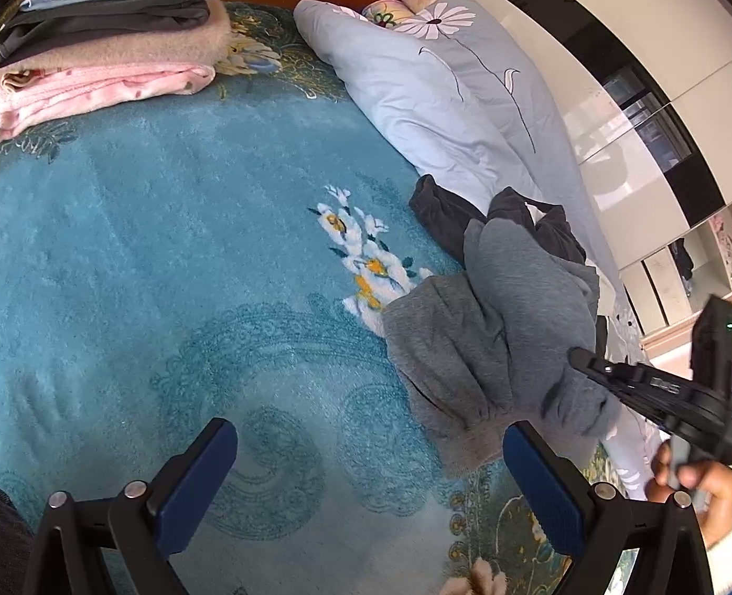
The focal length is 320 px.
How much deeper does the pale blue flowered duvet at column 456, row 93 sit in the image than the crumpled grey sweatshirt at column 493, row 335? approx. 17.2 centimetres
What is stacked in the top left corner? It is a pile of folded fabric items, including a pink one.
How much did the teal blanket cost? I can't tell its price from the photo.
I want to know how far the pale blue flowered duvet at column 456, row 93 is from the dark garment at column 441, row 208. approx. 24.6 centimetres
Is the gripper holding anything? No, the gripper's jaws are empty.
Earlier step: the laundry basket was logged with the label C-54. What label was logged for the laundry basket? C-54
